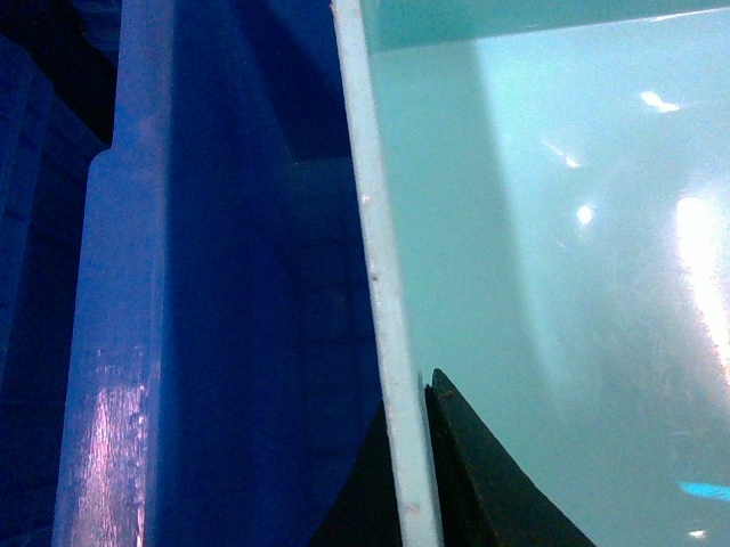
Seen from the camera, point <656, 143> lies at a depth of 16.6 centimetres.
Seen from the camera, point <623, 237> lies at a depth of 16.1 centimetres.
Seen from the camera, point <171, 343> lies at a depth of 11.6 centimetres.
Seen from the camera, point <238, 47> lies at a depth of 19.1 centimetres.
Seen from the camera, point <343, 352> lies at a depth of 27.3 centimetres.
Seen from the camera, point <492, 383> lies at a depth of 14.9 centimetres.
